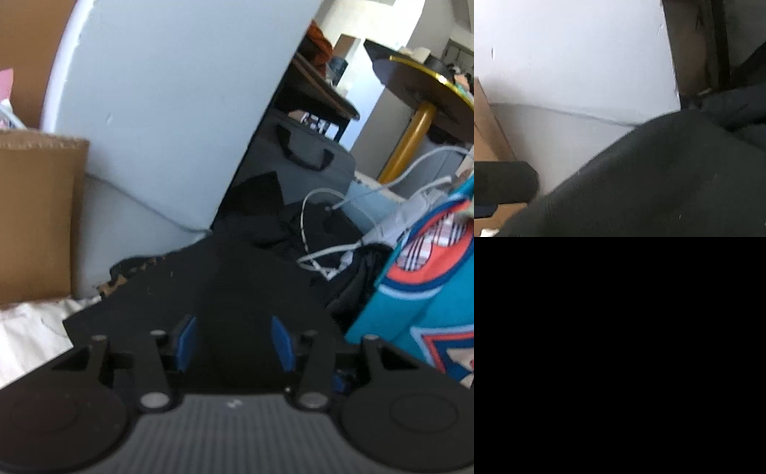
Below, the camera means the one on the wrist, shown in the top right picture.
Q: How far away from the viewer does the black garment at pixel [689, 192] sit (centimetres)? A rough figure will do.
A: It's about 22 cm away.
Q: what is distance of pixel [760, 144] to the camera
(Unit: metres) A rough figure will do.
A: That's 0.30 m.
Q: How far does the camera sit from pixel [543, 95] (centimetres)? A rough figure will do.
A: It's 34 cm away.
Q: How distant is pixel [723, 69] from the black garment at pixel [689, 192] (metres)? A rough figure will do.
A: Close to 0.33 m.
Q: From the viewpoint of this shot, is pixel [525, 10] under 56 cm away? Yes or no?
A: yes
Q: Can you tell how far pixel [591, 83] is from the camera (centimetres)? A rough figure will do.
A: Close to 34 cm.
